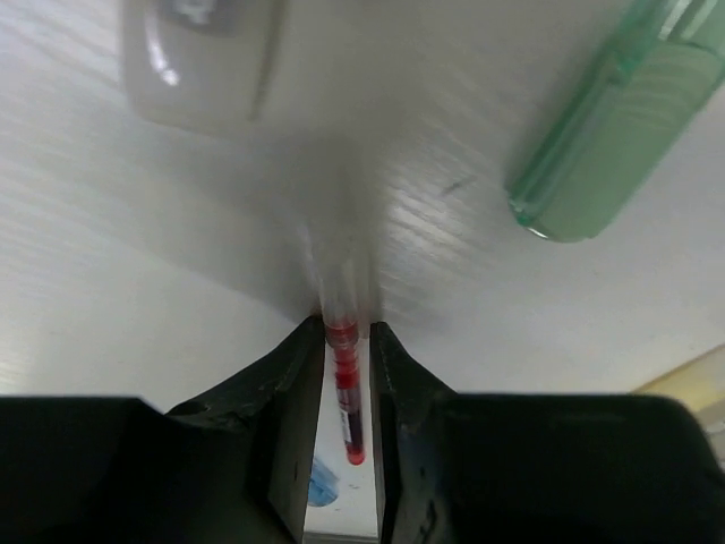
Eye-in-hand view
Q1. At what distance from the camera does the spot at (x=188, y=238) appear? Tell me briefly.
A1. The depth is 11.9 centimetres.

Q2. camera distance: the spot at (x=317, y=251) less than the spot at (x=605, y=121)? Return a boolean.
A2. false

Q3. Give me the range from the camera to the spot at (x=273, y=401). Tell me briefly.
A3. Somewhere near 8.0 centimetres.

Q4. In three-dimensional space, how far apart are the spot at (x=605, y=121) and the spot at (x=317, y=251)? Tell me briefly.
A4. It comes to 7.7 centimetres.

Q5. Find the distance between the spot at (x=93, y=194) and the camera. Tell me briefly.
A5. Somewhere near 10.7 centimetres.

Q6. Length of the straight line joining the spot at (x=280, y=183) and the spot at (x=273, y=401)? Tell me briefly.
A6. About 5.4 centimetres.

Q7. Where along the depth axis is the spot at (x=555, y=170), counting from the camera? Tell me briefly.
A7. 10.4 centimetres or so.

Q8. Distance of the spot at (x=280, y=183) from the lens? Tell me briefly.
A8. 10.9 centimetres from the camera.

